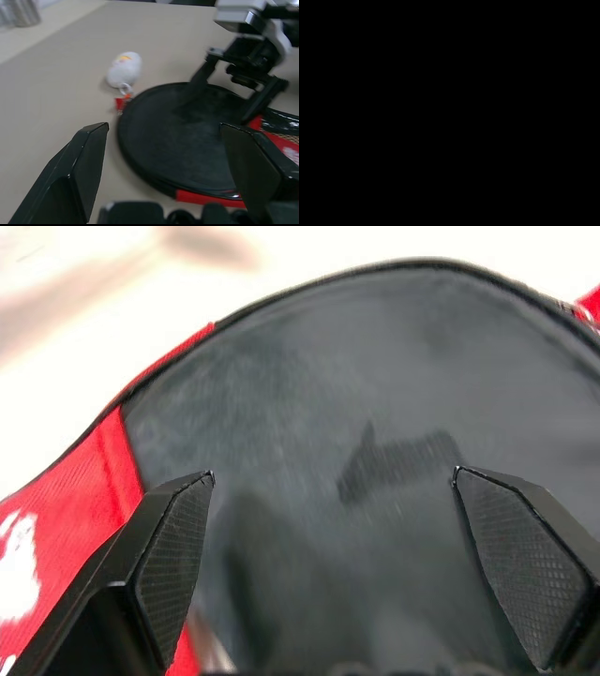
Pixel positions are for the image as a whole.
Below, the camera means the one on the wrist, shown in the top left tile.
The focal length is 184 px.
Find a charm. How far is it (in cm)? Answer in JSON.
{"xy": [124, 70], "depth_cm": 29.7}
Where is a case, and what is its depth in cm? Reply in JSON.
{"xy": [187, 140], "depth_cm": 22.2}
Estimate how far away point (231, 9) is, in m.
0.176
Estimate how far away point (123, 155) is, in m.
0.219
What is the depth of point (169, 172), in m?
0.191
